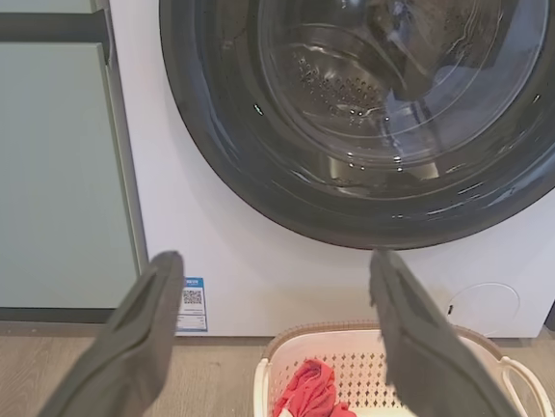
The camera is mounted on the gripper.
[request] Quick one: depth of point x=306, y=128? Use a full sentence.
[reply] The estimated depth of point x=306, y=128 from the camera is 0.572m.
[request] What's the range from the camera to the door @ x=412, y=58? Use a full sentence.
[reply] The door @ x=412, y=58 sits 0.529m from the camera.
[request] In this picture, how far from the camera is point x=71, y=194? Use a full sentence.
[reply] From the lens, point x=71, y=194 is about 0.621m away.
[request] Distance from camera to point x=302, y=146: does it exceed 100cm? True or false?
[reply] false
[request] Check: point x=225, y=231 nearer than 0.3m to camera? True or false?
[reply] false
